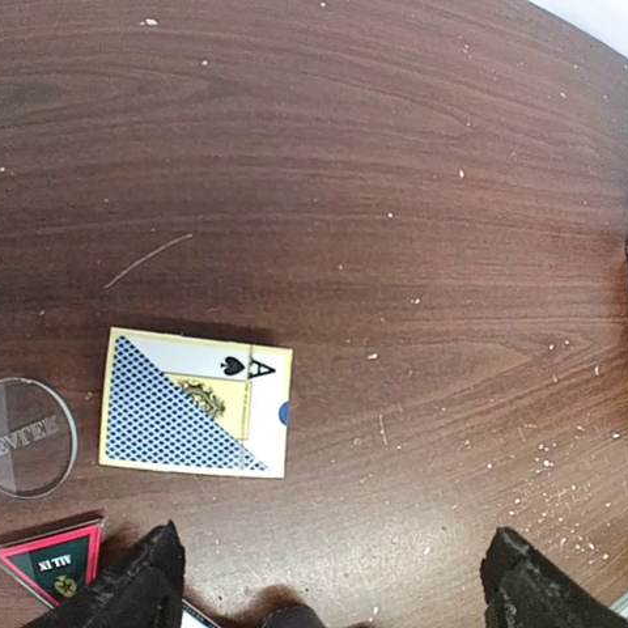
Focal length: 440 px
The lateral move that lines the hand up with the blue-backed card deck at (x=196, y=401) is 65 mm to the left.
Along the tool axis, the blue-backed card deck at (x=196, y=401) sits beyond the tool tip by 104 mm.
